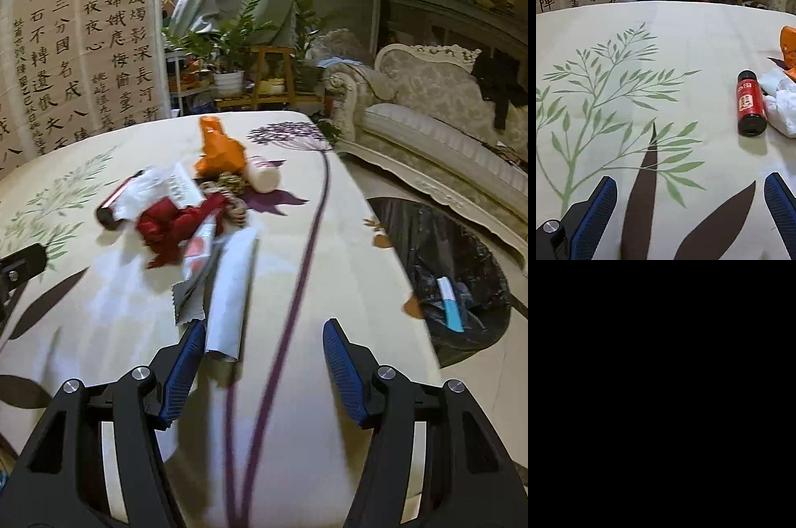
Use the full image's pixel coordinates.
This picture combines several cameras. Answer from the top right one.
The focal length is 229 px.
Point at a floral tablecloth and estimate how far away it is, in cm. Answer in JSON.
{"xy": [650, 48], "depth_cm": 26.9}
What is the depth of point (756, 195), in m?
0.148
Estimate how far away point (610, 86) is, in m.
0.214
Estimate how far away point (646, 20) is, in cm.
33.0
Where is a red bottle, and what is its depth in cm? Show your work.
Location: (749, 104)
Edge pixels: (737, 104), (764, 103)
Span in the image = sqrt((764 - 737)^2 + (104 - 103)^2) = 27 px
True span: about 2.2 cm
Distance from the camera = focal length * true span / span in the image = 229 * 2.2 / 27 = 18.7 cm
